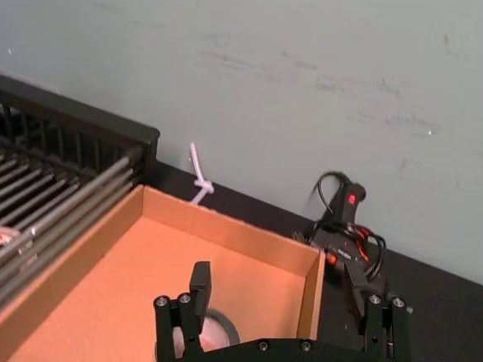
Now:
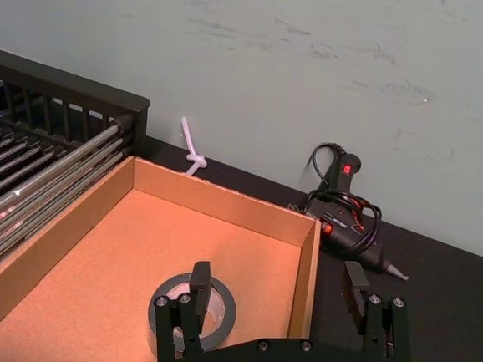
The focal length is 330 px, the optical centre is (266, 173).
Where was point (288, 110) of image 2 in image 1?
[294, 139]
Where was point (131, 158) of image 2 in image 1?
[141, 187]
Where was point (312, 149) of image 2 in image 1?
[317, 176]
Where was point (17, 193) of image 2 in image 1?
[32, 232]
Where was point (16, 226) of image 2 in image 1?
[31, 262]
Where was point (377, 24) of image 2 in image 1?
[382, 60]
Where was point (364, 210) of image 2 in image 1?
[369, 239]
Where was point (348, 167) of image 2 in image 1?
[352, 197]
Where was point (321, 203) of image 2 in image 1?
[326, 234]
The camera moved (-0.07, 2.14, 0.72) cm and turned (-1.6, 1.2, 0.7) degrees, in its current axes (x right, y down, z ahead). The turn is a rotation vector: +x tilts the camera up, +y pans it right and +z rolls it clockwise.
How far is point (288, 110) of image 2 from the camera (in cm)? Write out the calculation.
Same point in image 1: (294, 139)
Lens distortion: small
With the camera's turn undone = (294, 139) rotated by (1.6, -1.2, -0.7) degrees = (287, 129)
Shift in y = 129 - 110 = 19 px
Pixels from centre = 129 - 173 = -44 px
Depth = (focal length * move down - pixels from centre * move ahead) / shift = (330 * 2.14 - (-44) * 0.72) / 19 = (706.2 - (-31.68)) / 19 = 737.88 / 19 = 38.8 cm
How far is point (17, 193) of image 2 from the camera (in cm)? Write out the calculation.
Same point in image 1: (32, 232)
Lens distortion: small
With the camera's turn undone = (32, 232) rotated by (1.6, -1.2, -0.7) degrees = (23, 226)
Shift in y = 226 - 193 = 33 px
Pixels from centre = 226 - 173 = 53 px
Depth = (focal length * move down - pixels from centre * move ahead) / shift = (330 * 2.14 - 53 * 0.72) / 33 = (706.2 - 38.16) / 33 = 668.04 / 33 = 20.2 cm
